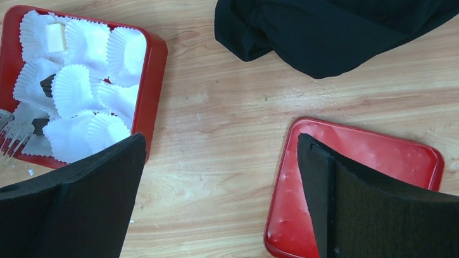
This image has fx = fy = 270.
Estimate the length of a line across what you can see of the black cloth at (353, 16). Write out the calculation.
True size ≈ 26.8 cm
Opposite edges: (215, 16), (454, 16)
Size in the image = 454 − 215 = 239 px
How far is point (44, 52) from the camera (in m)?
0.362
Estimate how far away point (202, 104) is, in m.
0.359
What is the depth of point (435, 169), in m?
0.330
